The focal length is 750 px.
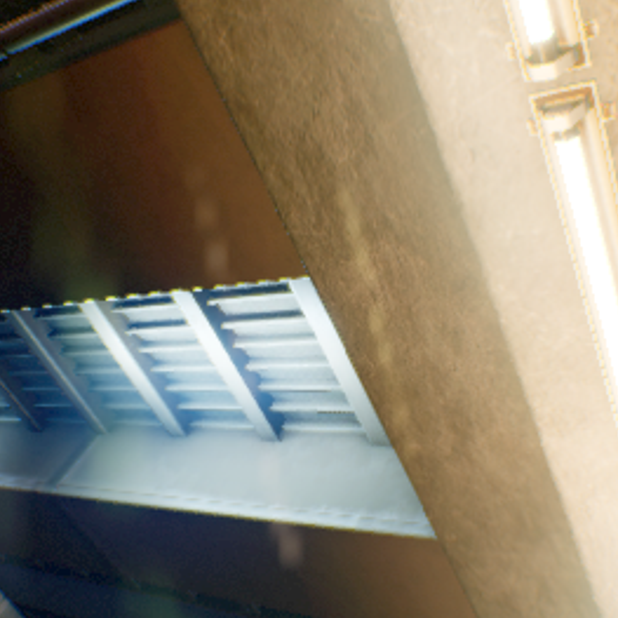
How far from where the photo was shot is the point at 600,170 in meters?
2.87

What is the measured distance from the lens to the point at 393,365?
5039 millimetres

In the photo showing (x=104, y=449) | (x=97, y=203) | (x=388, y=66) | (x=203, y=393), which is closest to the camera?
(x=388, y=66)

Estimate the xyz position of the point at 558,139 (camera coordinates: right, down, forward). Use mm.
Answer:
(913, -611, 2773)

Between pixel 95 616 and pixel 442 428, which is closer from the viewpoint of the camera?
pixel 442 428

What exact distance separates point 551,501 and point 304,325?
4.29 metres

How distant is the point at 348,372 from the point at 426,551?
83.7 inches

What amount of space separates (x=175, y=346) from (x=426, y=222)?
6.56 m

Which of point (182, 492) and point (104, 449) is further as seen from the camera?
point (104, 449)

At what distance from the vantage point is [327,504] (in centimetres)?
870

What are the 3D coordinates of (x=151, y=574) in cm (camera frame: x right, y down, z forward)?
(-249, 424, 1176)

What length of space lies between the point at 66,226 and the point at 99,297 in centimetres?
82

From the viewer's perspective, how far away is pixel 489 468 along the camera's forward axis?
5271 millimetres

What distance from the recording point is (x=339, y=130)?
4.08 metres

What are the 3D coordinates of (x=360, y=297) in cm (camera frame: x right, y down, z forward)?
(33, -6, 478)

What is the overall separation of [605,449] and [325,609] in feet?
23.0

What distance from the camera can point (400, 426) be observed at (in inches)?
213

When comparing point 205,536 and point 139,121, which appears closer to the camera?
point 139,121

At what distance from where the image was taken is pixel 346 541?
27.8 feet

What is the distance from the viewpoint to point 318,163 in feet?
14.0

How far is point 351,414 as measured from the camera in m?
9.63

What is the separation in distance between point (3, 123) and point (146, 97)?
1658 millimetres

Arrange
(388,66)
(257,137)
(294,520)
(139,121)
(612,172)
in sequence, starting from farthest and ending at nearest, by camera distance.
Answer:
(294,520), (139,121), (257,137), (388,66), (612,172)
